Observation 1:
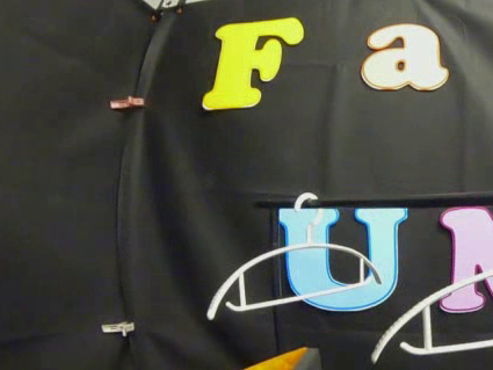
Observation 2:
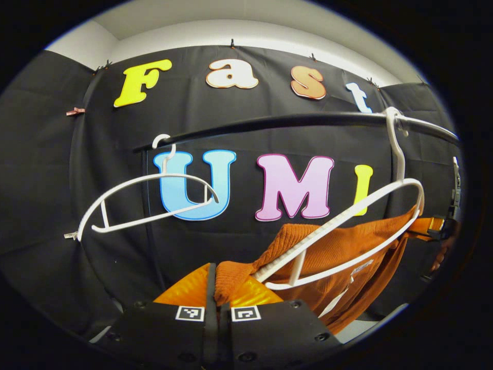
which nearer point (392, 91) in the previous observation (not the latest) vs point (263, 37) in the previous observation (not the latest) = point (392, 91) in the previous observation (not the latest)
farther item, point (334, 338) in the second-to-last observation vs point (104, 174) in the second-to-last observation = point (104, 174) in the second-to-last observation
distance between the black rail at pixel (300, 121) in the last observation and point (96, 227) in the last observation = 34.2 cm
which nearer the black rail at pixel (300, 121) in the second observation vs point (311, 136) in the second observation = the black rail at pixel (300, 121) in the second observation
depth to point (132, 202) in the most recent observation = 57.2 cm
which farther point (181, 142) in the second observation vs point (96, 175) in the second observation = point (96, 175) in the second observation
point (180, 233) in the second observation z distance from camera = 61.0 cm
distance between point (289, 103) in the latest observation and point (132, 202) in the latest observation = 86.6 cm
